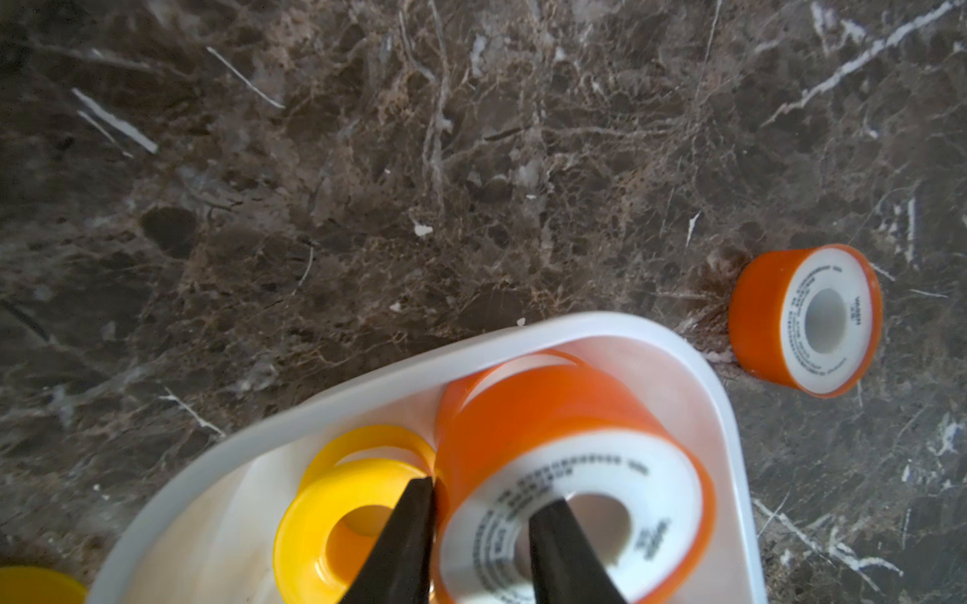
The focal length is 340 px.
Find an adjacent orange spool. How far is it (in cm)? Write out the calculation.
Pixel: (807, 298)
Edge pixels: (805, 249), (805, 391)
Apparent span = 391 - 249 = 142 px
Physical span ≈ 6.5 cm
Depth = focal length · physical span / apparent span = 340 · 6.5 / 142 = 15.6 cm
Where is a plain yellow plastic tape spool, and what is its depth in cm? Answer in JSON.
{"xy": [317, 571], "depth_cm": 11.0}
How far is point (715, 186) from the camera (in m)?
0.175
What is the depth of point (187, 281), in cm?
11.9
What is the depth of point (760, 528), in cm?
19.8
